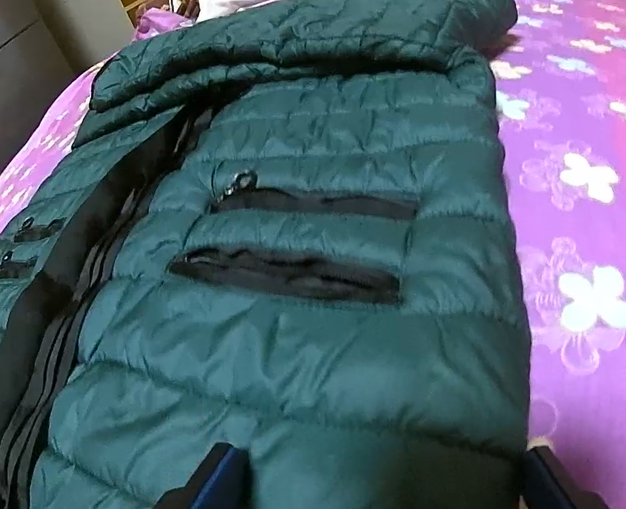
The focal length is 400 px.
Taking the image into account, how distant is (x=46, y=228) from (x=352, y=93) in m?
0.266

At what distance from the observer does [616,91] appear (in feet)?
0.795

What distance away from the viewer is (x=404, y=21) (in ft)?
0.838

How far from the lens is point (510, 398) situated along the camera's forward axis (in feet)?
0.337

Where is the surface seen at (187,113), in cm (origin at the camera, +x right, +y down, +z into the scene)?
(-10.3, -11.7, 30.2)

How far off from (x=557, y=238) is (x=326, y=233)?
0.356 feet

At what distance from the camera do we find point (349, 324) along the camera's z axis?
0.128 metres

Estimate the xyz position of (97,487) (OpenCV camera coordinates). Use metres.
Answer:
(-0.085, 0.079, 0.116)

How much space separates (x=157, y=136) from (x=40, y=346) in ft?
0.555

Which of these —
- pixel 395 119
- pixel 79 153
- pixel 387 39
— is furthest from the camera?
pixel 79 153

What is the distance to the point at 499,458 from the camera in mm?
91

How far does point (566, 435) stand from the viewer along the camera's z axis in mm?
109

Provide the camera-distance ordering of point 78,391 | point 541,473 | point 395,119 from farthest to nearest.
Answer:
point 395,119
point 78,391
point 541,473

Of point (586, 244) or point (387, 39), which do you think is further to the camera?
point (387, 39)

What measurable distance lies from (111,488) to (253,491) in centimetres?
6.1

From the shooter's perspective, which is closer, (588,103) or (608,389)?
(608,389)

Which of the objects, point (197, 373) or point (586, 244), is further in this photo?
point (586, 244)

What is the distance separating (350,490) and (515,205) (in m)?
0.160

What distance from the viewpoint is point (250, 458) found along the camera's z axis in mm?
106

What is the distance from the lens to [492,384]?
0.105m

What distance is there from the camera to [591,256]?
15.3 centimetres

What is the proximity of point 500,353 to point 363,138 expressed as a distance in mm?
143

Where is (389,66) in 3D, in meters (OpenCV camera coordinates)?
(0.048, -0.137, 0.263)
